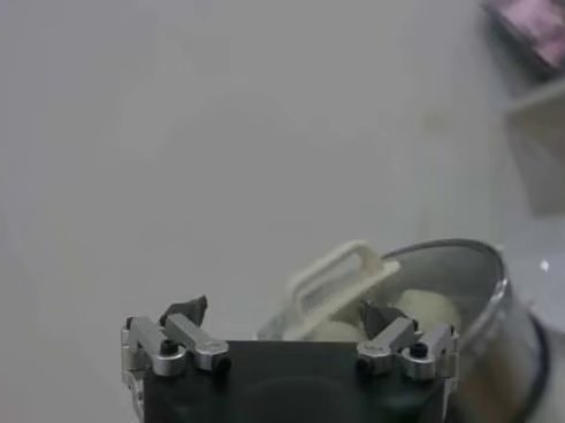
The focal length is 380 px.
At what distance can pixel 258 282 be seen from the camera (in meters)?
0.680

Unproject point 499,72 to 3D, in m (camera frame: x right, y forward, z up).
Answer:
(0.531, 0.950, 0.339)

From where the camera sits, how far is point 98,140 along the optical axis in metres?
0.637

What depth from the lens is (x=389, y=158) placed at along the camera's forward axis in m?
0.806

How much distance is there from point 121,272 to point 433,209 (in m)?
0.633

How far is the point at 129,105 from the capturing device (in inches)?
26.07

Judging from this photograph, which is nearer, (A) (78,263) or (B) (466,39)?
(A) (78,263)

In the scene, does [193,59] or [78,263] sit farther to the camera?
[193,59]

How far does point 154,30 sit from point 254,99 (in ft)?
0.727

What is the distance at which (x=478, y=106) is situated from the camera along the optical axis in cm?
91.0

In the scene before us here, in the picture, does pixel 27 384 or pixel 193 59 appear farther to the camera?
pixel 193 59

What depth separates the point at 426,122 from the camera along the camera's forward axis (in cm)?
85.2

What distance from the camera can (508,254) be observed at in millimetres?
829

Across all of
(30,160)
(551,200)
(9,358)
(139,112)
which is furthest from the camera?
(551,200)

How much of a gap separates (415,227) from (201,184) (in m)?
0.448

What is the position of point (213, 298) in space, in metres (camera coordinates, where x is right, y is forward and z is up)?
(-0.120, 0.652, -0.151)

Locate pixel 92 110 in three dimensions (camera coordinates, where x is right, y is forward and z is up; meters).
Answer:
(-0.328, 0.642, 0.174)

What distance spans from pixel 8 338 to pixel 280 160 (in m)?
0.533

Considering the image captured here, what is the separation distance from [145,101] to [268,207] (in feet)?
0.957

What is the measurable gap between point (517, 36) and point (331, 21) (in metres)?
0.449

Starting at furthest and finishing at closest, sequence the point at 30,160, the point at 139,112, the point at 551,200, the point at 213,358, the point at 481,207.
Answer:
the point at 551,200, the point at 481,207, the point at 139,112, the point at 30,160, the point at 213,358

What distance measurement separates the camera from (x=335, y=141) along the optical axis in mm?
771

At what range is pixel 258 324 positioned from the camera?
66.9 centimetres
